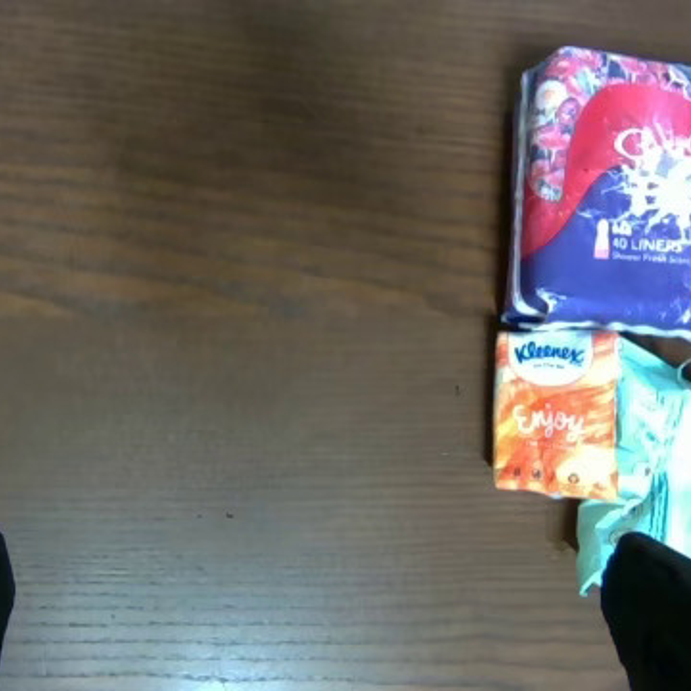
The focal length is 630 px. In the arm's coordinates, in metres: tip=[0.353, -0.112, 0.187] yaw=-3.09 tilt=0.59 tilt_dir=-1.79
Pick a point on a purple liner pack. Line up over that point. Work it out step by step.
Purple liner pack: at (655, 192)
Where the gripper would land: (224, 467)
Offset right in the image ≈ 0.174 m
Offset up in the image ≈ 0.120 m
Image right, in the arm's axes = (cos(yaw), sin(yaw)) = (cos(-3.09), sin(-3.09)) = (-0.999, -0.052)
Image up, in the arm's axes = (-sin(yaw), cos(yaw)) = (0.052, -0.999)
Move = offset right × image right + offset up × image up = 0.174 × (-0.999, -0.052) + 0.120 × (0.052, -0.999) = (-0.168, -0.129) m
Target = tip + move = (0.353, -0.112) + (-0.168, -0.129) = (0.185, -0.241) m
Distance to move = √((-0.168)² + (-0.129)²) = 0.212 m
Lined up before the move (within 0.02 m)? 0.212 ≥ 0.02, so no
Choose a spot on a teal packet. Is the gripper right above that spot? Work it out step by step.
Teal packet: at (680, 419)
Where the gripper would land: (224, 467)
Offset right in the image ≈ 0.206 m
Offset up in the image ≈ 0.024 m
Image right, in the arm's axes = (cos(yaw), sin(yaw)) = (cos(-3.09), sin(-3.09)) = (-0.999, -0.052)
Image up, in the arm's axes = (-sin(yaw), cos(yaw)) = (0.052, -0.999)
Move = offset right × image right + offset up × image up = 0.206 × (-0.999, -0.052) + 0.024 × (0.052, -0.999) = (-0.205, -0.035) m
Target = tip + move = (0.353, -0.112) + (-0.205, -0.035) = (0.148, -0.147) m
Distance to move = √((-0.205)² + (-0.035)²) = 0.208 m
Lined up (within 0.02 m)? 0.208 ≥ 0.02, so no
